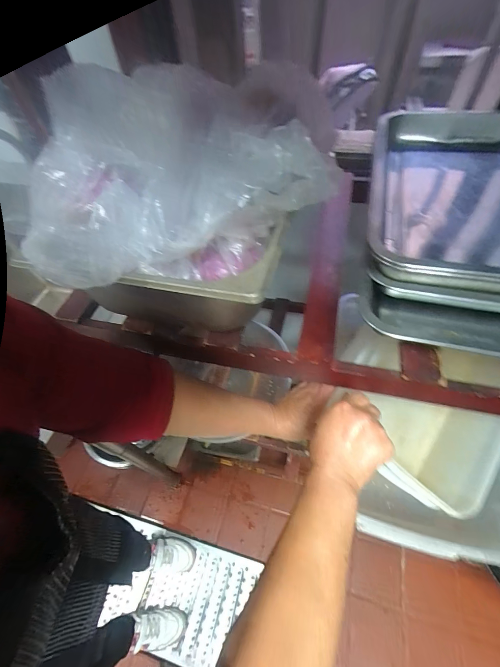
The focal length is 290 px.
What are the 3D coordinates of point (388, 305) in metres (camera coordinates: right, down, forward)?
(0.163, -0.033, 0.345)

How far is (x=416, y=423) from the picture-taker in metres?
0.486

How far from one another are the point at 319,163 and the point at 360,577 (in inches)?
44.05

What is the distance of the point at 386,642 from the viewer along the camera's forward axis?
2.689 ft

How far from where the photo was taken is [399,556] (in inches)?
35.09

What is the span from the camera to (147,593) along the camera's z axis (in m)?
0.914

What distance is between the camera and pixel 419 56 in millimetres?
1133

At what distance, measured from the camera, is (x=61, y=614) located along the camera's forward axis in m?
0.432

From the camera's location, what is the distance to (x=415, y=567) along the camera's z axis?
34.53 inches

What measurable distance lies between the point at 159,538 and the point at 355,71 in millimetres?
1660

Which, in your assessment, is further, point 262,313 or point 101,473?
point 101,473

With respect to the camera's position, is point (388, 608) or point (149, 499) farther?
point (149, 499)

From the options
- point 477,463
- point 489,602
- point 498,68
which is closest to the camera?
point 477,463

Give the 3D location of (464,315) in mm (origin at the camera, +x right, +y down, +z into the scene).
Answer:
(238, -20, 326)

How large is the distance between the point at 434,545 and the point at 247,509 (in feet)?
2.483

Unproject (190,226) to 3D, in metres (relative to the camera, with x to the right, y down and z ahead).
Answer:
(-0.052, -0.093, 0.255)

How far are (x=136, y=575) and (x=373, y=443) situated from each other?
102.9 centimetres

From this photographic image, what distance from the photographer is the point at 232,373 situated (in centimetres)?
71.0

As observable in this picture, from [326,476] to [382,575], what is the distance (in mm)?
906

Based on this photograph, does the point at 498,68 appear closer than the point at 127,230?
No

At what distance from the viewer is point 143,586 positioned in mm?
926

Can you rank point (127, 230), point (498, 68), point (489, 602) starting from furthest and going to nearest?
point (489, 602) → point (498, 68) → point (127, 230)

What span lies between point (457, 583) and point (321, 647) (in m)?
1.013
